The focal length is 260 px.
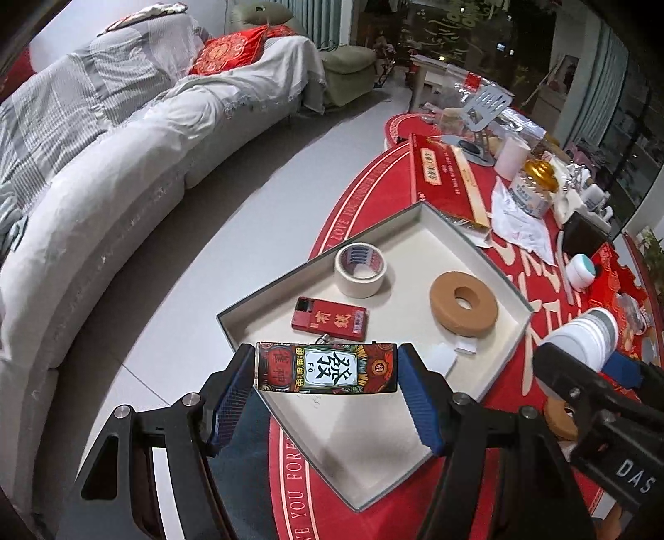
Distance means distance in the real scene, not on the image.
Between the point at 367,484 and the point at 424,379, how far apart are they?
6.30 inches

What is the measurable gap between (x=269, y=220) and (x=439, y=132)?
683 mm

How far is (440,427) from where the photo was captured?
0.208 ft

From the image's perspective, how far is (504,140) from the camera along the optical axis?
0.42 metres

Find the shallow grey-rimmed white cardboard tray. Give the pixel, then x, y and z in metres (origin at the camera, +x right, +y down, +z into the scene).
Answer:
(419, 206), at (0.124, -0.102, 0.311)

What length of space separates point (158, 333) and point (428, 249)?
0.76 m

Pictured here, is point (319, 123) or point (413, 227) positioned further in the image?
point (319, 123)

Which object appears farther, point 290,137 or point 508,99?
point 290,137

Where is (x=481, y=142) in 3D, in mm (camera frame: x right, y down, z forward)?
(406, -368, 499)

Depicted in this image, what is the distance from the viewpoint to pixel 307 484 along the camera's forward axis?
0.17m

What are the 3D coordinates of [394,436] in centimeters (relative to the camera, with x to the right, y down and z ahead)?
(6.1, 13.6, 19.2)

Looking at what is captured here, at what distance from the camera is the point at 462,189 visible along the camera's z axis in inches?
14.19

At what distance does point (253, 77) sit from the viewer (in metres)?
0.78

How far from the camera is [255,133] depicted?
0.98 metres

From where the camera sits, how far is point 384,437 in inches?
7.54

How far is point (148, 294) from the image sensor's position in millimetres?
718

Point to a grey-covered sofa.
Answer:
(103,166)

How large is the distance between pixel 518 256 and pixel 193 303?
83.3cm
